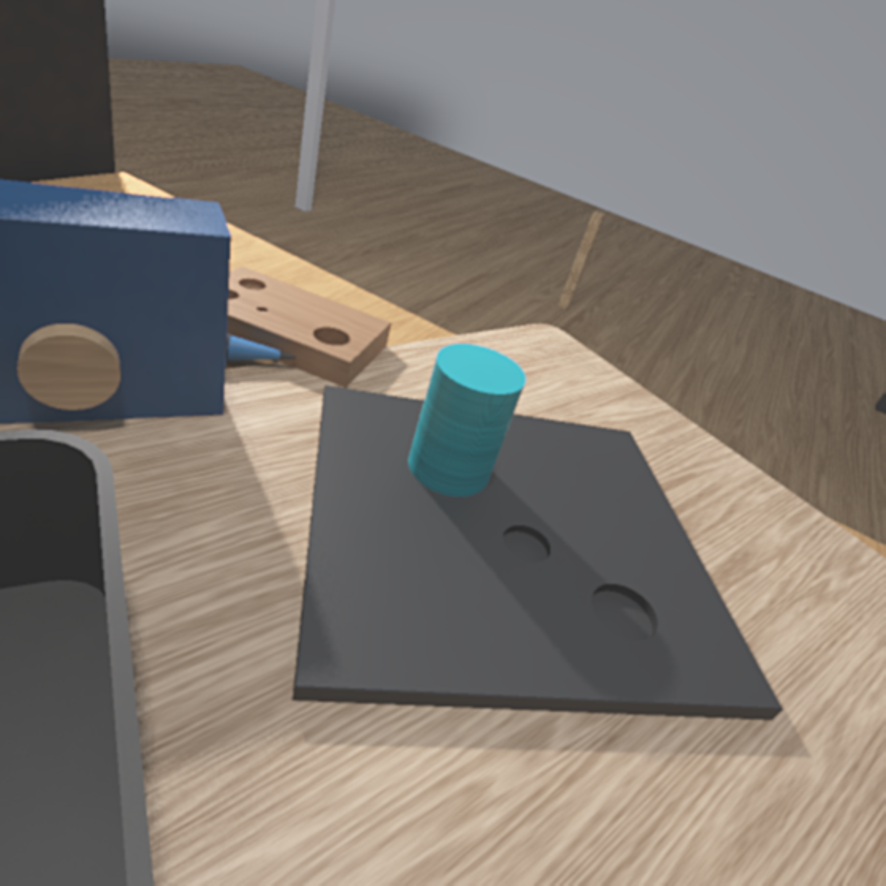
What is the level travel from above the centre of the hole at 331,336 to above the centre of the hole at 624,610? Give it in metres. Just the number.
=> 0.233
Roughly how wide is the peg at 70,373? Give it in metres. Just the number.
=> 0.039
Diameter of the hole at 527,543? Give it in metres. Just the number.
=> 0.024
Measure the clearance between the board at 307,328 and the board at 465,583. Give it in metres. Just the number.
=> 0.013
